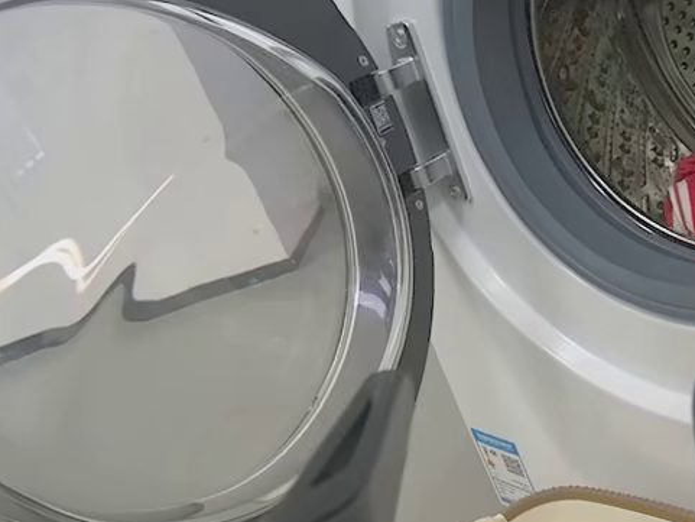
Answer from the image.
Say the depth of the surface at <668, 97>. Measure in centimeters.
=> 58.9 centimeters.
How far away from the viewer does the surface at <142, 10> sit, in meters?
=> 0.392 meters.
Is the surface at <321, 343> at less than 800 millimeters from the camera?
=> Yes.
